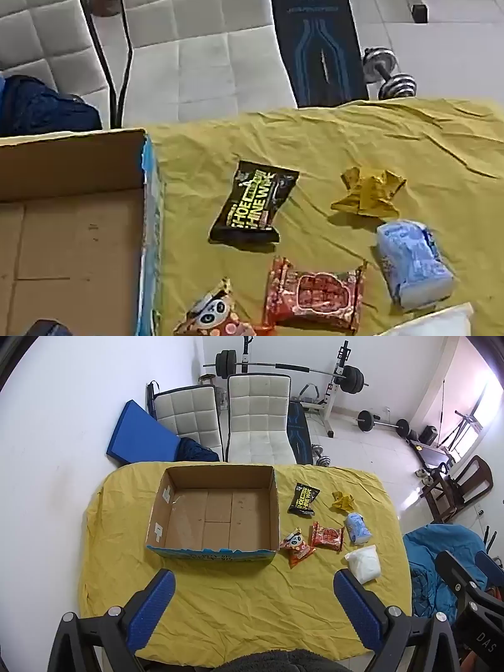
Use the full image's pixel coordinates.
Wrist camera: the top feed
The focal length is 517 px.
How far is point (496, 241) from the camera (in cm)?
59.8
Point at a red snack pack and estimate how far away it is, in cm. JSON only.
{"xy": [317, 294], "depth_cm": 57.0}
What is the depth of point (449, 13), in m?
2.093
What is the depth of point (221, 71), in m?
1.235
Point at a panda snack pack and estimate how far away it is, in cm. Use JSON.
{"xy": [224, 333], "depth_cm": 53.4}
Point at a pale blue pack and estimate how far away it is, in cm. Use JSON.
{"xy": [414, 264], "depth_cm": 56.9}
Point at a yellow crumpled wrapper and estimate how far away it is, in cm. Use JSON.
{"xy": [367, 190], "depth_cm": 63.5}
